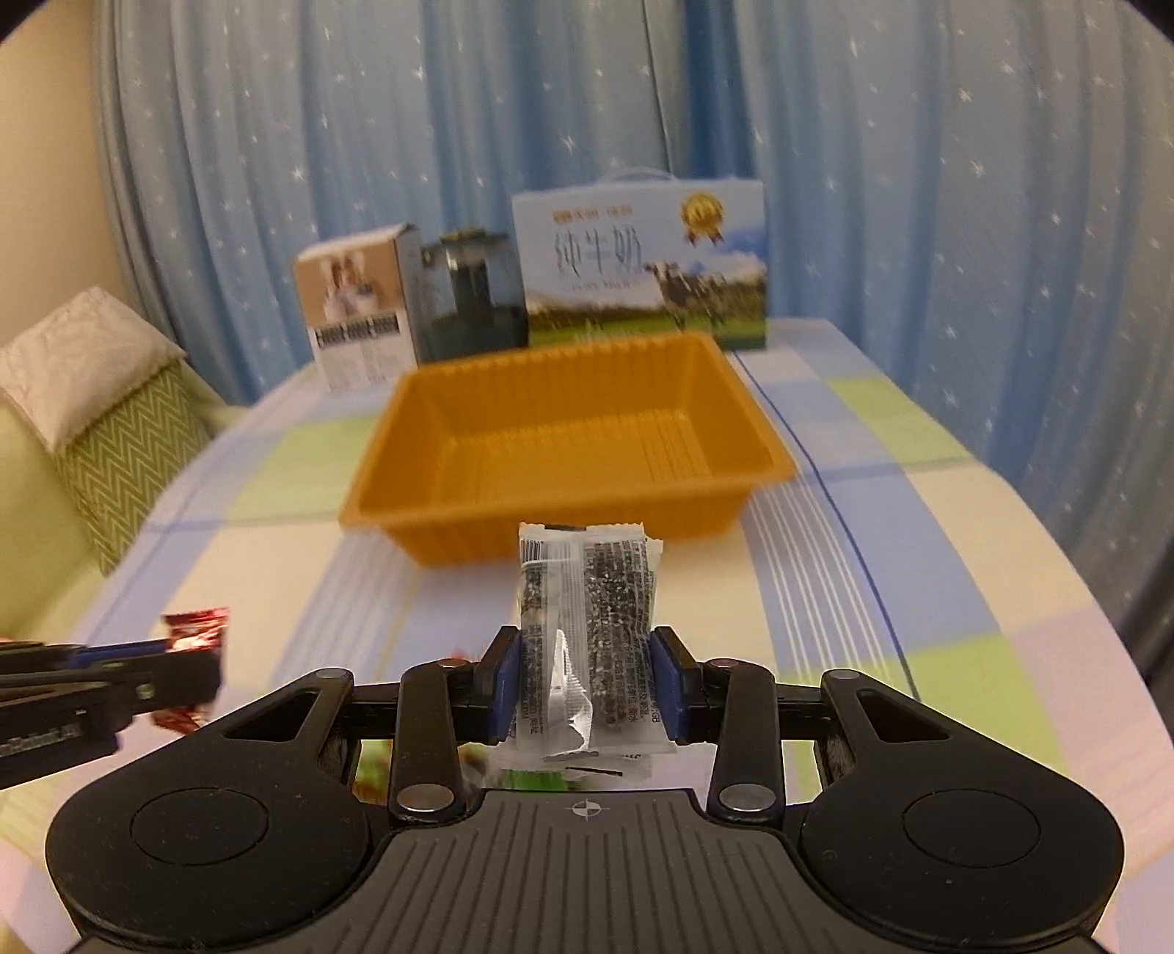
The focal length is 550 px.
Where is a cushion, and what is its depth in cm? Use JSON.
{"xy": [132, 452], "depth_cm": 89.8}
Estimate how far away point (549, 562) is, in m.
0.151
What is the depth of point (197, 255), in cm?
102.3
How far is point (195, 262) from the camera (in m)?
1.034
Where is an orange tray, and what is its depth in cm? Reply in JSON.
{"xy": [650, 432], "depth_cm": 46.0}
